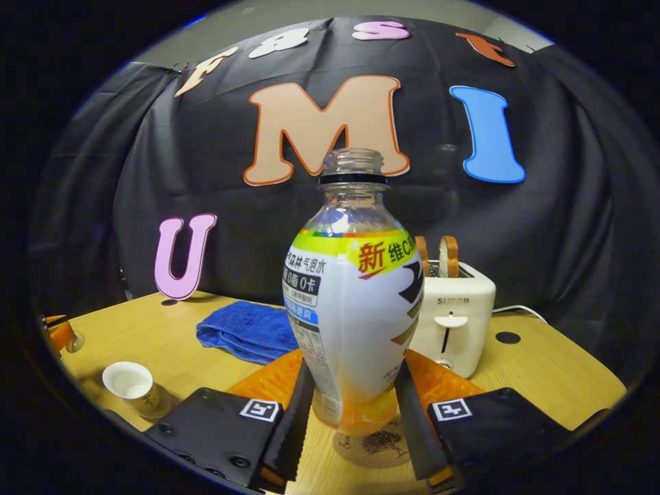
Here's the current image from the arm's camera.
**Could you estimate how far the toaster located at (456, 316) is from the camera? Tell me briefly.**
6.6 in from the camera.

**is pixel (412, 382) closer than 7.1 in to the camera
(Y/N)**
Y

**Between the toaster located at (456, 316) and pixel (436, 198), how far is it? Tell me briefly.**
11.1 in or so.

